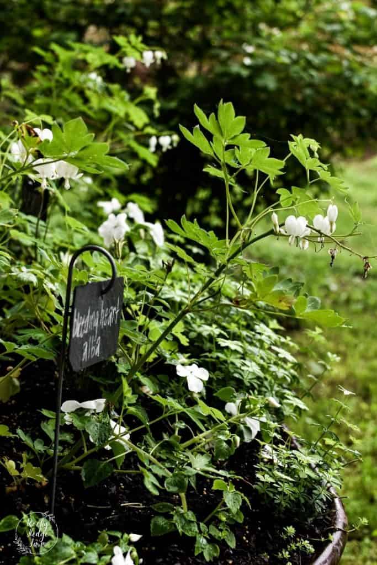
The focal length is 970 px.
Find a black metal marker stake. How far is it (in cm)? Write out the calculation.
Location: (64, 349)
Endpoints: (52, 512), (91, 245)
Size in pixels = sqrt((91 - 52)^2 + (512 - 245)^2) = 270 px
Actual size: about 25.8 cm
Distance = focal length * actual size / size in pixels = 970 * 25.8 / 270 = 92.7 cm
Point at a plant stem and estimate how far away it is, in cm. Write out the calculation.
Location: (189, 308)
Endpoints: (114, 401), (268, 230)
Size in pixels = sqrt((268 - 114)^2 + (401 - 230)^2) = 230 px
Actual size: about 23.6 cm
Distance = focal length * actual size / size in pixels = 970 * 23.6 / 230 = 99.5 cm
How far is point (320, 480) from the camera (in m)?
1.12
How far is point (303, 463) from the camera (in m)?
1.11
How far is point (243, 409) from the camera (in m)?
1.10
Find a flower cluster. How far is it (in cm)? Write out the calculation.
Location: (46, 164)
Endpoints: (14, 142), (76, 180)
Size in pixels = sqrt((76 - 14)^2 + (180 - 142)^2) = 73 px
Actual size: about 7.9 cm
Distance = focal length * actual size / size in pixels = 970 * 7.9 / 73 = 105.0 cm
